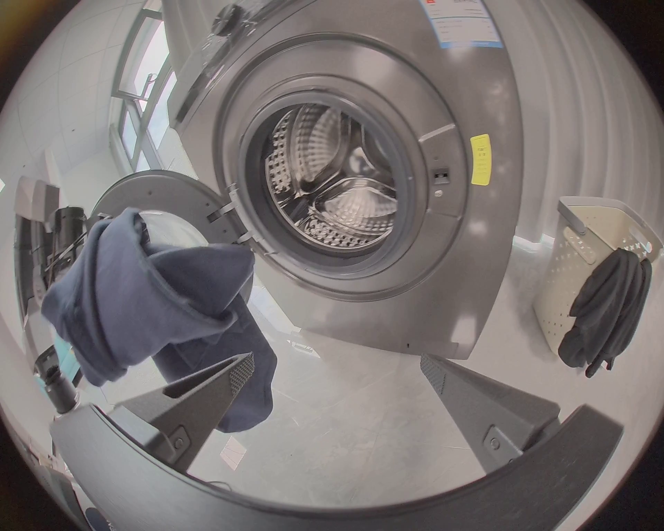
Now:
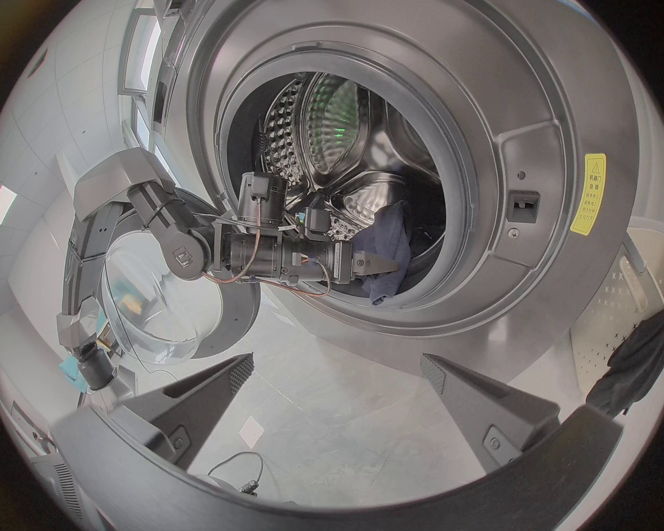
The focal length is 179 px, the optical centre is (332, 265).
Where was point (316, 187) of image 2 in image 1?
[302, 193]
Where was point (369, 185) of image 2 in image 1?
[347, 190]
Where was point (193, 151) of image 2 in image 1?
[212, 147]
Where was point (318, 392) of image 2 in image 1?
[305, 379]
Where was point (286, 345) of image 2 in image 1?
[270, 341]
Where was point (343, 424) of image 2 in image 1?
[332, 405]
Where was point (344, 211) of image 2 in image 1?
[326, 213]
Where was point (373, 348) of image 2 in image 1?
[355, 325]
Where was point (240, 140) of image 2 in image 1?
[257, 143]
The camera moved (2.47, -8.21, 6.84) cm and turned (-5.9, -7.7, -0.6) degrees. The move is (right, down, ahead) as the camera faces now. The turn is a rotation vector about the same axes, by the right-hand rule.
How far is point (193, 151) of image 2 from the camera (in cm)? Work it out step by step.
Match in image 1: (212, 147)
Lens distortion: too large to triangulate
Depth by eye: about 21.1 cm
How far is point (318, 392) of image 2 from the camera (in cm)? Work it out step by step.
Match in image 1: (305, 379)
Lens distortion: too large to triangulate
Depth by eye: about 47.4 cm
